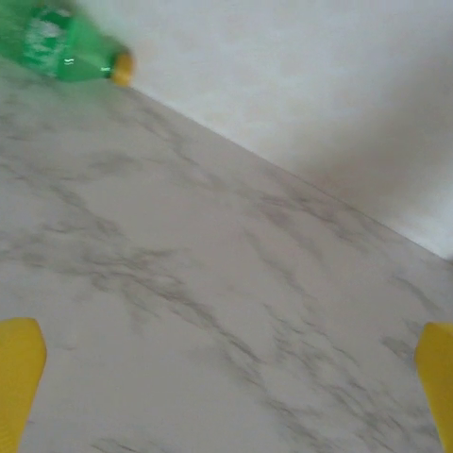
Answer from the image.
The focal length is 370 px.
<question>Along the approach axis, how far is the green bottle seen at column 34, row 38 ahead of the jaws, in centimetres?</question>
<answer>28.6 cm</answer>
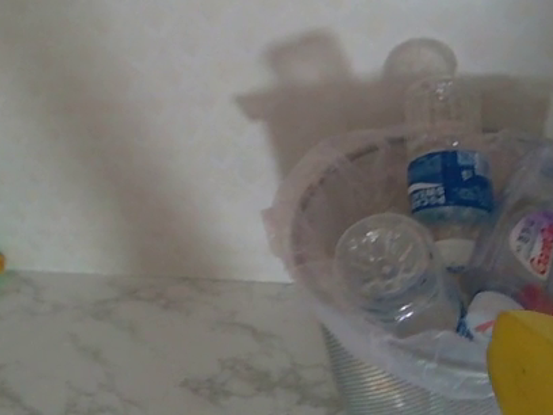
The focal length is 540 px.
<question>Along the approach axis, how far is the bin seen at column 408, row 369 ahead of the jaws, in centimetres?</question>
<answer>14.5 cm</answer>
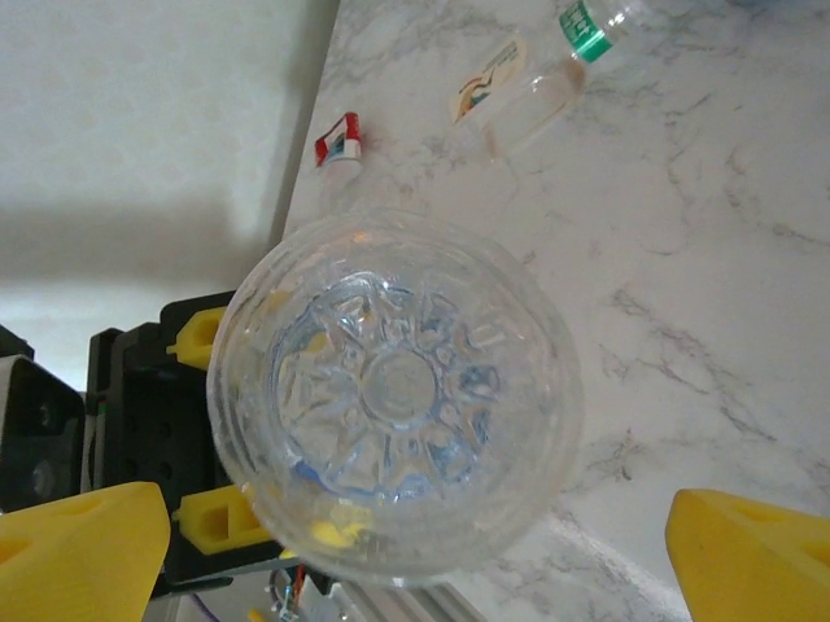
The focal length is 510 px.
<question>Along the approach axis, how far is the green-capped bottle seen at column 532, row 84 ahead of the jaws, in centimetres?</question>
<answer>34.2 cm</answer>
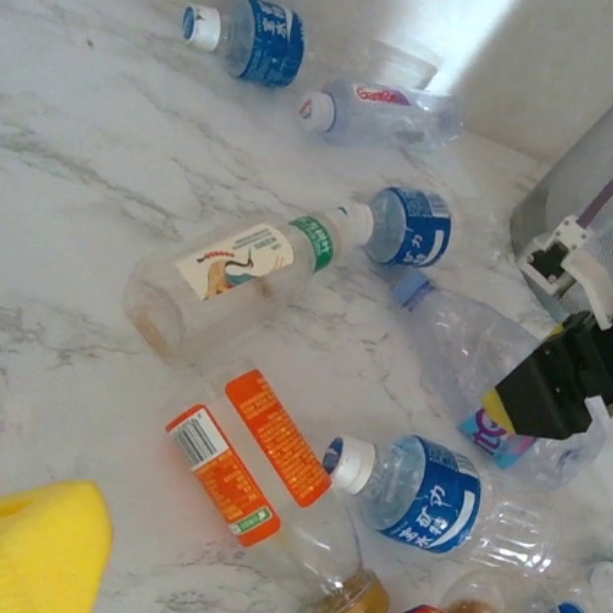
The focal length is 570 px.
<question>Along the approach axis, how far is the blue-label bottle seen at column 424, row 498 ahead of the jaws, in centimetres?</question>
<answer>16.9 cm</answer>
